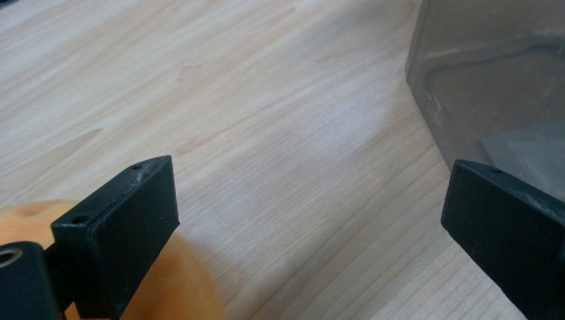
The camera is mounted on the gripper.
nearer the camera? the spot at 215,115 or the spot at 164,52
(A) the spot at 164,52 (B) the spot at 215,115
(B)
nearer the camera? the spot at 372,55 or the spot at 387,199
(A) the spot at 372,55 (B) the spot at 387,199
(B)
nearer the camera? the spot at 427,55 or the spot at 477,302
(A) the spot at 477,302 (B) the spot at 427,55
(A)
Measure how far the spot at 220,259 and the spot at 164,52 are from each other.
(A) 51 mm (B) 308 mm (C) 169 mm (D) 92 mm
(C)
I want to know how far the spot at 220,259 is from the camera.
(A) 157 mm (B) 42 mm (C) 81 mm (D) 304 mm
(A)
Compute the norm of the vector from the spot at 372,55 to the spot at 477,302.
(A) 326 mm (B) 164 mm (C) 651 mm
(B)
